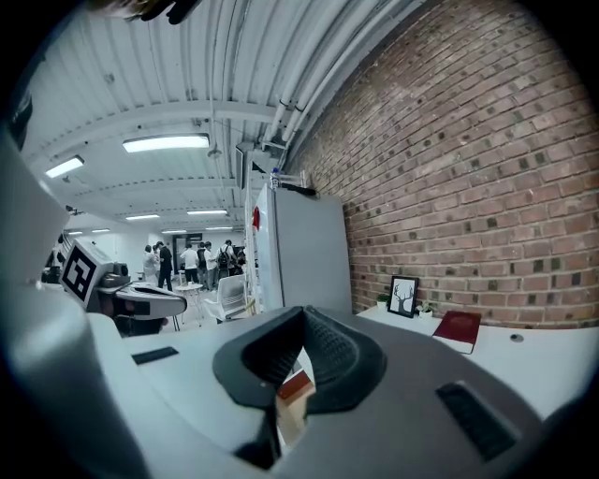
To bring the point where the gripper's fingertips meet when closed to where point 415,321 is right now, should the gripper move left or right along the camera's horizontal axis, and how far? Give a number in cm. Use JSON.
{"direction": "right", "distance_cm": 54.0}

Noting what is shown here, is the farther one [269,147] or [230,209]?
[230,209]

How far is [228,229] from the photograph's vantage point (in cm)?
419.5

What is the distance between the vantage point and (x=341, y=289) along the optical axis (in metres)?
0.901

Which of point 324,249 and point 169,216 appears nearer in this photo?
point 324,249

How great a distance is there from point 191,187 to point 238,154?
170.7cm

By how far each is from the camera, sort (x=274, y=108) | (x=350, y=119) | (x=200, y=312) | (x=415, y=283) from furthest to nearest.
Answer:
(x=200, y=312)
(x=274, y=108)
(x=350, y=119)
(x=415, y=283)

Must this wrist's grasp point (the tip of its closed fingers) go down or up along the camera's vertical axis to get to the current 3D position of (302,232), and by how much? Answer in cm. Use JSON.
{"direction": "up", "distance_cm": 8.5}

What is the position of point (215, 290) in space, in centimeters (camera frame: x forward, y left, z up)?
(405.4, 279.6, -171.3)

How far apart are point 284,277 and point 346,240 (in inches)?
22.79

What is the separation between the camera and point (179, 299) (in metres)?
0.162

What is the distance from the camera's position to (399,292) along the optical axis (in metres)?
0.642

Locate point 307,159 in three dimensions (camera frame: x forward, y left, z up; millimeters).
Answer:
(1590, -68, 949)

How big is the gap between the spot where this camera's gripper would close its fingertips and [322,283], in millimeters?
784

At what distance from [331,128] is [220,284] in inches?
81.83

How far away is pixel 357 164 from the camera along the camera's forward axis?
91.0 cm

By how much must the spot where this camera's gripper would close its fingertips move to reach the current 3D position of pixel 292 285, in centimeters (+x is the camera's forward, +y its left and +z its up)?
(65.3, 4.4, -21.2)

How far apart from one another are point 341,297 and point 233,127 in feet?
8.086

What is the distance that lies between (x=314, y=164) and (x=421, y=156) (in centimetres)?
110.6

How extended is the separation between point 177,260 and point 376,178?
5.649 m

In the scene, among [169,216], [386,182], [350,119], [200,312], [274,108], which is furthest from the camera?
[169,216]

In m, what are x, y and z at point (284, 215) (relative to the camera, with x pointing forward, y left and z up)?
(0.791, 0.095, 0.126)

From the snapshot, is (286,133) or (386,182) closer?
(386,182)

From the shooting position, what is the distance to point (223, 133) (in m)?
1.679

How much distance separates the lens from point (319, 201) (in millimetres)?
908

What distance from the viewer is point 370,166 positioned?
2.664 ft

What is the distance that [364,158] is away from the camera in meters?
0.840
